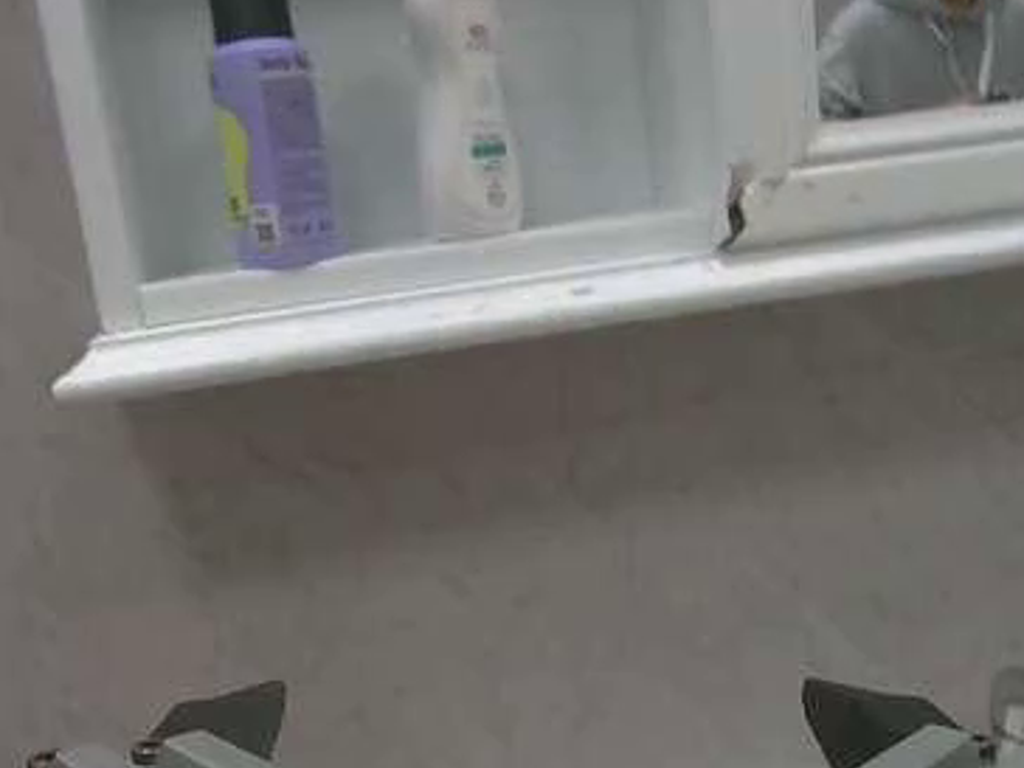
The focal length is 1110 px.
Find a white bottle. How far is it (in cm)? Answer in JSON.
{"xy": [459, 74], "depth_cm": 48.1}
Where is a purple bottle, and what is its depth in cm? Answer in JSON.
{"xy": [268, 125], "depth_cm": 46.7}
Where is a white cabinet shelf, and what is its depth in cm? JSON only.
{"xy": [400, 293], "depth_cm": 48.3}
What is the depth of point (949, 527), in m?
0.678
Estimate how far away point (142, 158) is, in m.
0.548
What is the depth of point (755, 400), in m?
0.636
